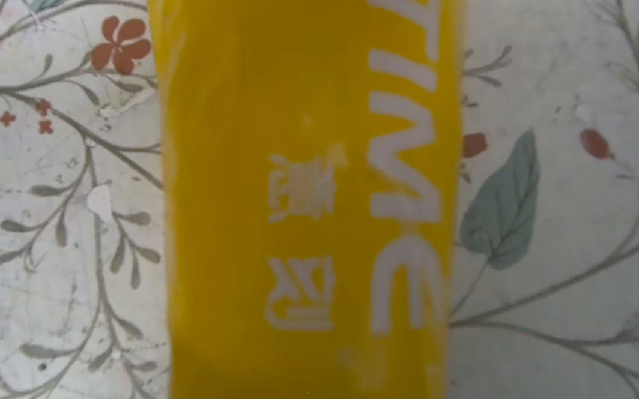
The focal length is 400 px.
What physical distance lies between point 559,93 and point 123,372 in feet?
0.419

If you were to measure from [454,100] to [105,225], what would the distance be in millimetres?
94

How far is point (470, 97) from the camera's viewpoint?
0.104 metres

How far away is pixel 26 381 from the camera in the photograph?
3.98 inches

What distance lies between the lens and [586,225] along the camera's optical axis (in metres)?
0.103

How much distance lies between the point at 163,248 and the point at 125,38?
5.3 cm

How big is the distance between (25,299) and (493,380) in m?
0.118

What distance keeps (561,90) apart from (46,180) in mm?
134

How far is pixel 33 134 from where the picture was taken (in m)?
0.103

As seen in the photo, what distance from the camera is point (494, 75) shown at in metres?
0.104

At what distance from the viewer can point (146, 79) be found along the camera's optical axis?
10.3 cm

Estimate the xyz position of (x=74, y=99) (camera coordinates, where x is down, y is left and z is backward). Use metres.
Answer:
(-0.025, 0.065, -0.103)

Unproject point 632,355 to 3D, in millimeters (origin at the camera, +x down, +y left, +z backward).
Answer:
(35, -75, -102)

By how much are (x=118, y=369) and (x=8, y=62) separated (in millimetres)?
81

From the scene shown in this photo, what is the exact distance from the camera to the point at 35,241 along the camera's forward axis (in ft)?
0.335

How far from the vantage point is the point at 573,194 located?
10.3cm

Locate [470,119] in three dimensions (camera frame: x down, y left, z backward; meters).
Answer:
(-0.020, -0.038, -0.103)

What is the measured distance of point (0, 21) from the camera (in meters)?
0.104
